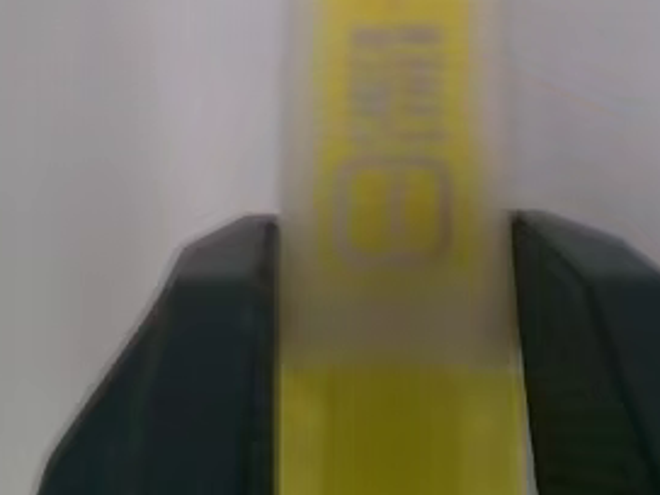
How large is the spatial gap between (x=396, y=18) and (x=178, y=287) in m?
0.04

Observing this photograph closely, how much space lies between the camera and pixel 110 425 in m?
0.07

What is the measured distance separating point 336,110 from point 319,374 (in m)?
0.03

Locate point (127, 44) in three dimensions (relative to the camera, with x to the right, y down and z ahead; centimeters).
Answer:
(-3.9, -3.9, 18.3)

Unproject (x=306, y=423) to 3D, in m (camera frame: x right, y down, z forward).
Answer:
(-0.002, 0.017, 0.094)

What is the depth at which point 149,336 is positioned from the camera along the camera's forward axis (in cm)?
7.3

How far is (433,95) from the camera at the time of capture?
0.10m

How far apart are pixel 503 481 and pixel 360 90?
42mm

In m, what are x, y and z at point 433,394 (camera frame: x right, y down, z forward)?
(0.010, 0.014, 0.094)

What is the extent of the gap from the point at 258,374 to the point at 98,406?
0.01 metres

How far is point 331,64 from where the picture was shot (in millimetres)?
103

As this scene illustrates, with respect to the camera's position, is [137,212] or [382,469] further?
[137,212]

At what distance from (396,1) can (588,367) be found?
49 mm

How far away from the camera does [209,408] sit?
6.7cm

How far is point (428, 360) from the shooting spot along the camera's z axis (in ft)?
0.31

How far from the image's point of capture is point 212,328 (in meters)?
0.07

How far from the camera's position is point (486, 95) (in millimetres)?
101

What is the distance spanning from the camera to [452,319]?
0.10 metres
